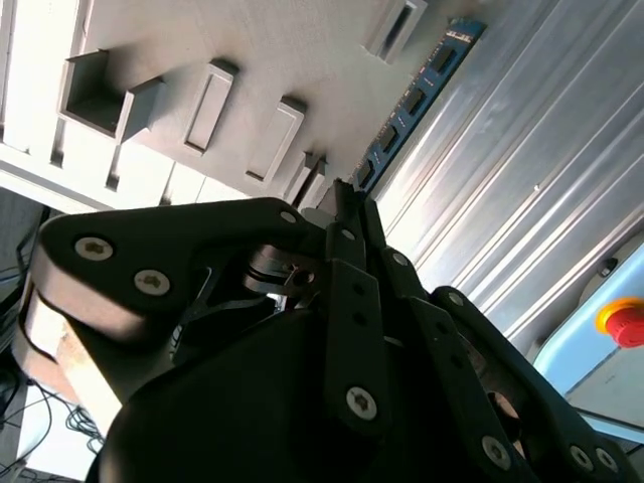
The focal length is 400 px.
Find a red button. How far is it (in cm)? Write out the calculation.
Location: (625, 324)
Edge pixels: (624, 308), (624, 347)
Size in the image = 347 - 308 = 39 px
Real size ≈ 2.9 cm
Distance from the camera = focal length × real size / size in the image = 400 × 2.9 / 39 = 29.7 cm
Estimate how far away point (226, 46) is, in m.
0.236
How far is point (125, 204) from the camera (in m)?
0.302
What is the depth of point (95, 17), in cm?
22.9
